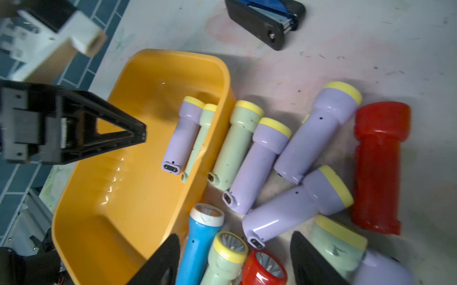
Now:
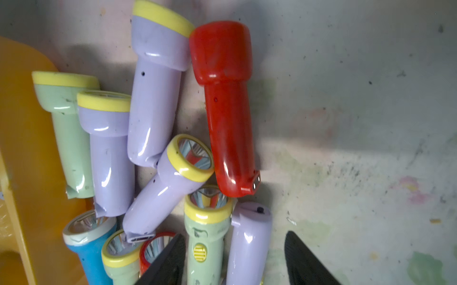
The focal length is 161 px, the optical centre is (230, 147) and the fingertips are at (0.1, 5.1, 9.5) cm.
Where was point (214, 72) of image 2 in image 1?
[385, 129]
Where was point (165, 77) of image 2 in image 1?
[333, 124]
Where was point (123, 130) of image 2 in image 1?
[279, 149]
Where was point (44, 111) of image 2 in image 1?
[228, 123]
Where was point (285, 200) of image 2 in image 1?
[418, 265]
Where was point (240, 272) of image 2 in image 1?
out of view
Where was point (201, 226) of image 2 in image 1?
[343, 245]
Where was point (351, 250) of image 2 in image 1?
out of view
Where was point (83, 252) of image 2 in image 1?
[198, 234]
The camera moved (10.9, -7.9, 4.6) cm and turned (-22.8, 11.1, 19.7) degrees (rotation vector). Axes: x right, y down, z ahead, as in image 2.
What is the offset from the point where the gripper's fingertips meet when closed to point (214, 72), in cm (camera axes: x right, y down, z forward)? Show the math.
Match in image 1: (385, 129)
Lens distortion: small
Corrected for the turn = (385, 129) rotated by (22.8, -11.1, -19.7) degrees = (331, 16)
Parallax in x = 331 - 214 = 117 px
Pixels from centre = 331 - 230 = 101 px
Depth = (focal length * move right - pixels from centre * move ahead) / parallax = (161 * 10.9 - 101 * 4.6) / 117 = (1754.9 - 464.6) / 117 = 1290.3 / 117 = 11.0 cm
Right of the camera ≈ -1.1 cm
Down from the camera ≈ -4.8 cm
Offset = (right, down, depth) - fingertips = (-1.1, -4.8, 11.0) - (0.1, 5.1, 9.5) = (-1.2, -9.9, 1.5) cm
Between the fingers? no
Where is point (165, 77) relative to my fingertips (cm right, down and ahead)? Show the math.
Match in image 1: (333, 124)
Lens distortion: small
Corrected for the turn = (333, 124) rotated by (22.8, -11.1, -19.7) degrees = (282, 24)
Parallax in x = 282 - 165 = 117 px
Pixels from centre = 282 - 230 = 52 px
Depth = (focal length * move right - pixels from centre * move ahead) / parallax = (161 * 10.9 - 52 * 4.6) / 117 = (1754.9 - 239.2) / 117 = 1515.7 / 117 = 13.0 cm
Right of the camera ≈ -5.2 cm
Down from the camera ≈ -5.2 cm
Offset = (right, down, depth) - fingertips = (-5.2, -5.2, 13.0) - (0.1, 5.1, 9.5) = (-5.3, -10.3, 3.5) cm
Between the fingers? no
